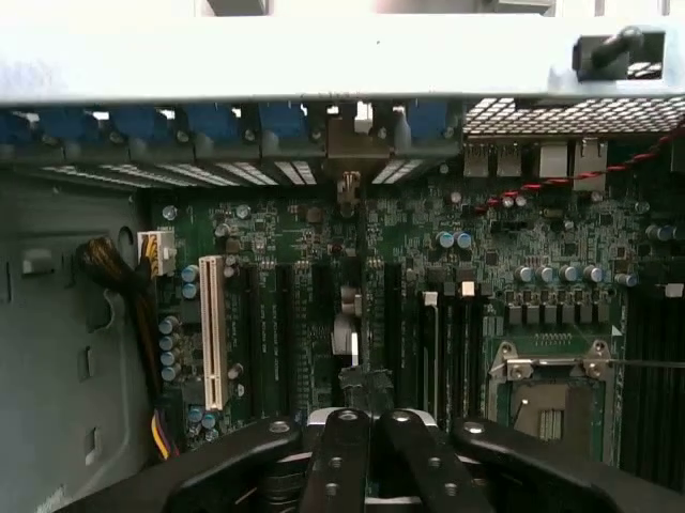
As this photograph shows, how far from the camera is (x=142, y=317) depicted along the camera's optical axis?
8.87 inches

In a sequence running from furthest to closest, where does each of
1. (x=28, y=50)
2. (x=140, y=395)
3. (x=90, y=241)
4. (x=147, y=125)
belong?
(x=140, y=395) > (x=90, y=241) > (x=147, y=125) > (x=28, y=50)

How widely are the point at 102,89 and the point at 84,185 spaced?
0.381 feet

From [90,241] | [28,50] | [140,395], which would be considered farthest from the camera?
[140,395]

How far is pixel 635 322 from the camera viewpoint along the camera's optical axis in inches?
9.69

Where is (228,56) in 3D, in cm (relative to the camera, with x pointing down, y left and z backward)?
(-4.3, 2.4, -8.7)

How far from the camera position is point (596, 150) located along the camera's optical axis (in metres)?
0.21

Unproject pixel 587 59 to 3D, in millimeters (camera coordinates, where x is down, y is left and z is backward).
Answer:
(-43, -52, -88)

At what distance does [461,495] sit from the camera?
0.07 metres

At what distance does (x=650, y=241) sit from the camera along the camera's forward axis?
243mm

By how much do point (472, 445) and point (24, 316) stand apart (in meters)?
0.15

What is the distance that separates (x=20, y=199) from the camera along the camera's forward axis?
14.8cm

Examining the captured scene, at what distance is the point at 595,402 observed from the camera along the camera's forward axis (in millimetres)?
250

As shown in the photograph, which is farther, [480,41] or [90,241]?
[90,241]

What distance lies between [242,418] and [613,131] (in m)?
0.25

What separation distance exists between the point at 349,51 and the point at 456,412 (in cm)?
21.7

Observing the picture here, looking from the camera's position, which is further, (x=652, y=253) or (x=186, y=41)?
(x=652, y=253)

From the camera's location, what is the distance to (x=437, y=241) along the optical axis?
9.46 inches

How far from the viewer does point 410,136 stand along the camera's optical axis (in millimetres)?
130

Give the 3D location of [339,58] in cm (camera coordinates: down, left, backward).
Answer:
(-4.3, 0.0, -8.8)

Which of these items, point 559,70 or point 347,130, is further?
point 347,130

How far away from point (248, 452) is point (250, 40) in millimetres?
88

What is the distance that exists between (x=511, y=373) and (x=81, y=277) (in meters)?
0.23
